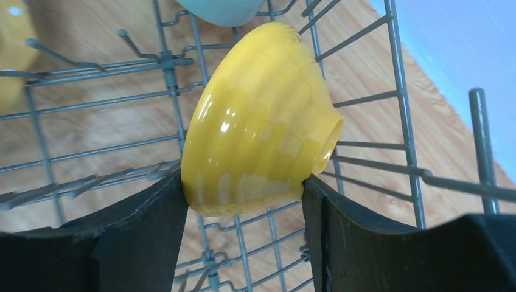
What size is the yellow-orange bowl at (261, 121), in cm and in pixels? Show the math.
True size ≈ 9.9 cm
Edge pixels: (221, 215), (306, 45)
Size in pixels = √((306 - 221)² + (215 - 45)²) = 190 px
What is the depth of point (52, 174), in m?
0.238
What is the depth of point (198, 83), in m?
0.249
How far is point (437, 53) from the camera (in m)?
0.318
